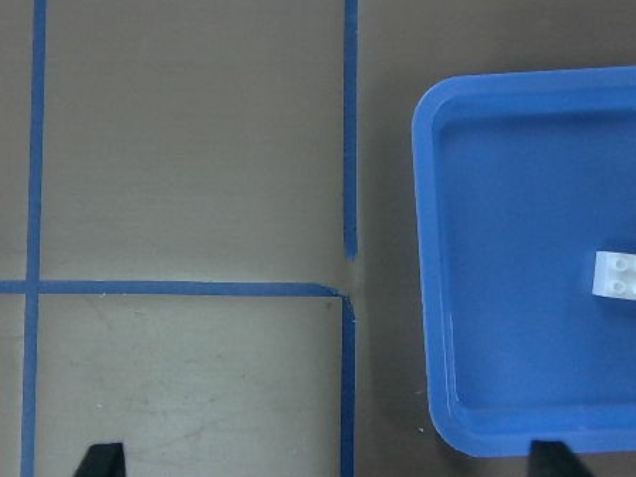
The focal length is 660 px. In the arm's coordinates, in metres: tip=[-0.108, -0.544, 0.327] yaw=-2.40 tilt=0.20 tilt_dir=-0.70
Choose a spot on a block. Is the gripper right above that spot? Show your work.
Block: pixel (623, 274)
Going straight down, the gripper lands at: (312, 327)
Offset right in the image ≈ 0.221 m
Offset up in the image ≈ 0.035 m
Image right, in the arm's axes = (cos(yaw), sin(yaw)) = (cos(-2.40), sin(-2.40)) = (-0.737, -0.675)
Image up, in the arm's axes = (-sin(yaw), cos(yaw)) = (0.675, -0.737)
Move = offset right · image right + offset up · image up = 0.221 · (-0.737, -0.675) + 0.035 · (0.675, -0.737) = (-0.139, -0.175) m
New position = tip + move = (-0.108, -0.544) + (-0.139, -0.175) = (-0.247, -0.719) m
Distance to move = √((-0.139)² + (-0.175)²) = 0.223 m
Lined up (within 0.02 m)? 0.223 ≥ 0.02, so no
